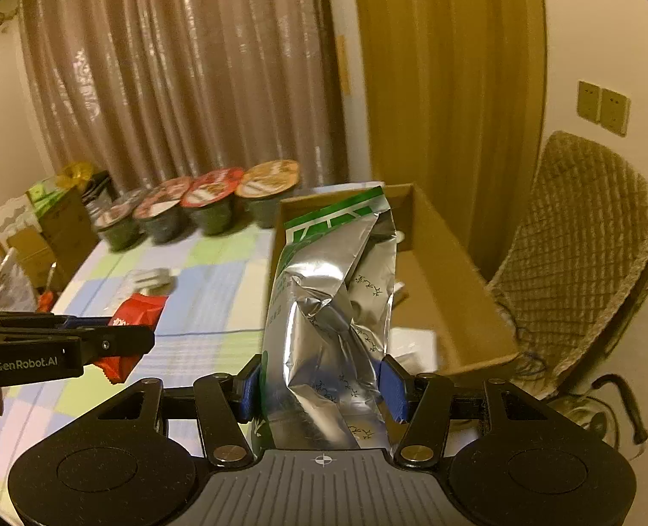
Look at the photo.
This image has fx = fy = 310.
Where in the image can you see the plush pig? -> not in frame
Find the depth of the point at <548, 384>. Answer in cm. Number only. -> 59.3
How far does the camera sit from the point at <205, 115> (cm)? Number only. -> 141.8
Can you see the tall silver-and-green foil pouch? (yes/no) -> yes
